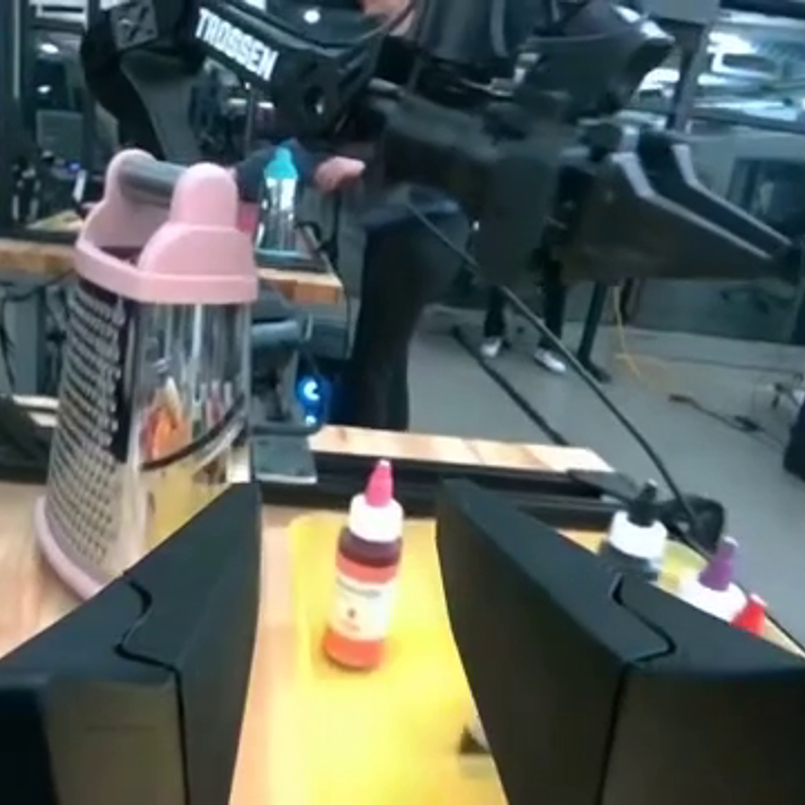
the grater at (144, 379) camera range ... 39.2 centimeters
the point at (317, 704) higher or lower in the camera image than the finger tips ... lower
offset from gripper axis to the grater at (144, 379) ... 9.4 centimeters to the left and 7.3 centimeters down
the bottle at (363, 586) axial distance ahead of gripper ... 23.1 centimeters
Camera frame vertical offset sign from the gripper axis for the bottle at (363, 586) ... down
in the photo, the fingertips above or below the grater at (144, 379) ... below
